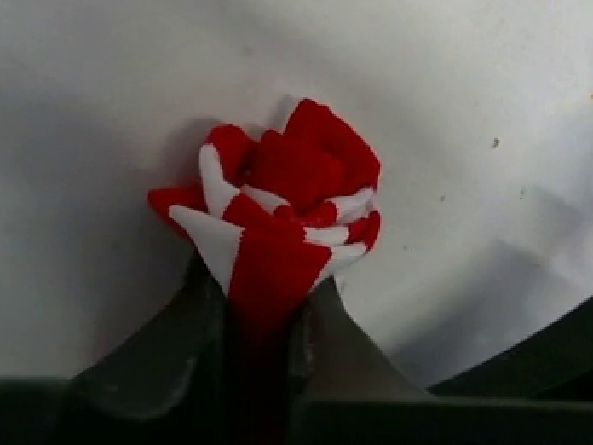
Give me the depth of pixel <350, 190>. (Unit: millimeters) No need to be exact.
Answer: 134
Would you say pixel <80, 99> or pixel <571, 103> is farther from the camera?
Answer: pixel <571, 103>
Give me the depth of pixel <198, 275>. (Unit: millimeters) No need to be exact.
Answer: 125
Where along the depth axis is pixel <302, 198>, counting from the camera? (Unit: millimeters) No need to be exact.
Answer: 125
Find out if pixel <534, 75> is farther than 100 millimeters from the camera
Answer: Yes.
